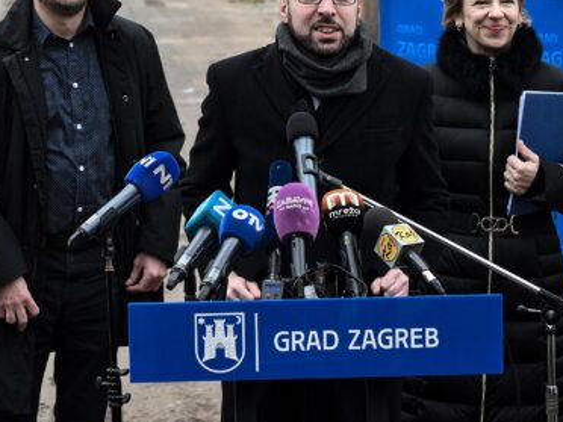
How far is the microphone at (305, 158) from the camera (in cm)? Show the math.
Edges: (301, 110), (306, 185)
True span parallel to the image plane ≈ 18.6 cm
Span in the image = √((306 - 301)² + (185 - 110)²) = 75 px
Focal length ≈ 1750 px
Distance = focal length × true span / span in the image = 1750 × 18.6 / 75 = 434.0 cm
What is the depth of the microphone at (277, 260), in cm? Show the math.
Edges: (281, 161), (270, 297)
True span parallel to the image plane ≈ 32.4 cm
Span in the image = √((281 - 270)² + (297 - 161)²) = 136 px
Distance = focal length × true span / span in the image = 1750 × 32.4 / 136 = 416.9 cm
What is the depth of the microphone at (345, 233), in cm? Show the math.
Edges: (337, 185), (363, 295)
True span parallel to the image plane ≈ 26.5 cm
Span in the image = √((363 - 337)² + (295 - 185)²) = 113 px
Distance = focal length × true span / span in the image = 1750 × 26.5 / 113 = 410.4 cm
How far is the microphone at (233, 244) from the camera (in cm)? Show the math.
Edges: (241, 204), (209, 299)
True span parallel to the image plane ≈ 23.2 cm
Span in the image = √((241 - 209)² + (299 - 204)²) = 100 px
Distance = focal length × true span / span in the image = 1750 × 23.2 / 100 = 406.0 cm
